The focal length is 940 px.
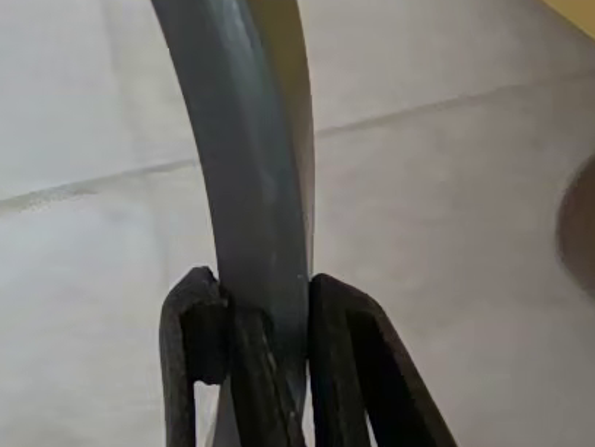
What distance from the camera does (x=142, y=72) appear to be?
1.460 feet

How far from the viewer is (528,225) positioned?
0.53 metres

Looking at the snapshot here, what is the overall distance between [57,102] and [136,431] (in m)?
0.20

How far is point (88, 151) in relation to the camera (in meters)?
0.45

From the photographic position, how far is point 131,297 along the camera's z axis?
492 millimetres

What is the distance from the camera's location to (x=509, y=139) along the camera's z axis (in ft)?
1.67

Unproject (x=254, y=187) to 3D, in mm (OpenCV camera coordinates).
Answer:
(-6, -4, 126)

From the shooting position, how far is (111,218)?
47.2 centimetres

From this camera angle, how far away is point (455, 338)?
55.5 cm

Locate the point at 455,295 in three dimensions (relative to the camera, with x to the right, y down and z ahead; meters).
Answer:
(0.088, 0.042, 0.543)

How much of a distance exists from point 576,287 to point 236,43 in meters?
0.48

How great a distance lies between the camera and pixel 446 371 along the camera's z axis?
22.25 inches

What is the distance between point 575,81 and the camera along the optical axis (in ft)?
1.65

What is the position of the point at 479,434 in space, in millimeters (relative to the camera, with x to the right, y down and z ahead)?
(112, 133, 589)
